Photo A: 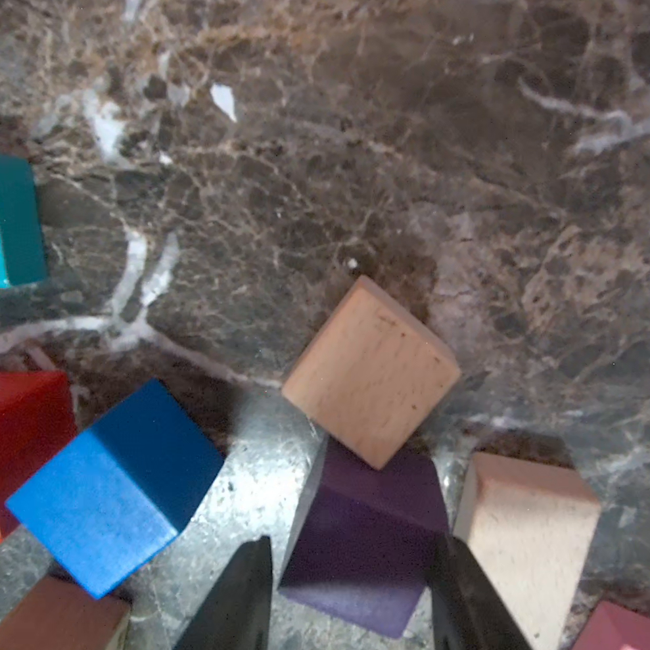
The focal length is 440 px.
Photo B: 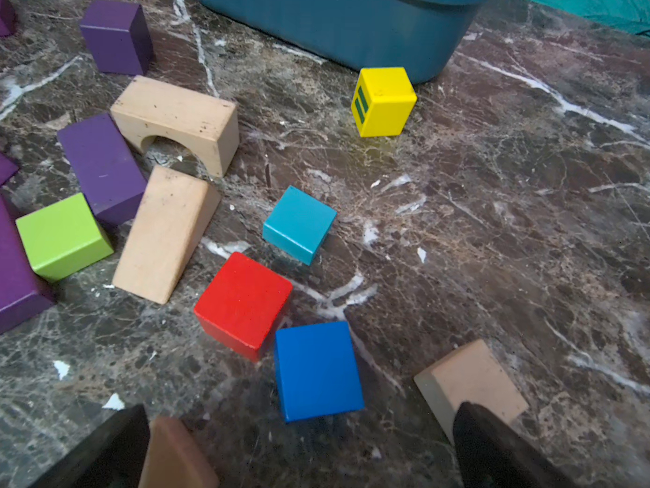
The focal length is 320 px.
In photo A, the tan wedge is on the right.
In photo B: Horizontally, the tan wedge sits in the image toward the left.
